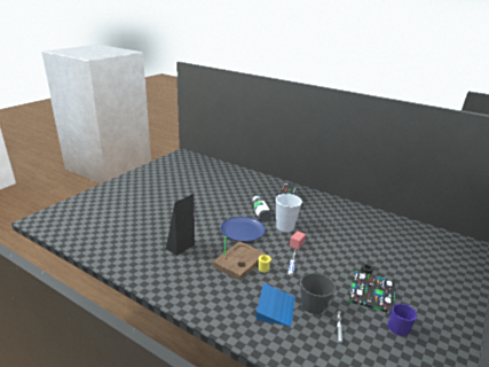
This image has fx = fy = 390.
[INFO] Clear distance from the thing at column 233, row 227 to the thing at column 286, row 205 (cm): 5
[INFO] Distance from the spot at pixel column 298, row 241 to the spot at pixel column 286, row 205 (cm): 17
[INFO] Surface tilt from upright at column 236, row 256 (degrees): 86
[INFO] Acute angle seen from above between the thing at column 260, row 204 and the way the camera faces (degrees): 15
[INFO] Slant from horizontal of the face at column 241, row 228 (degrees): 0
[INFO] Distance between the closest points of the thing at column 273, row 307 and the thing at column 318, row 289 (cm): 2
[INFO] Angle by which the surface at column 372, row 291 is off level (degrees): 5
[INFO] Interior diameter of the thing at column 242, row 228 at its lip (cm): 15
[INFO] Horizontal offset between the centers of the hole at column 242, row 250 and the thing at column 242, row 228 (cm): 14
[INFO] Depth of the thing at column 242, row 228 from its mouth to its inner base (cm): 1
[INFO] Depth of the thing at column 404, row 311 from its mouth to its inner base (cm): 5
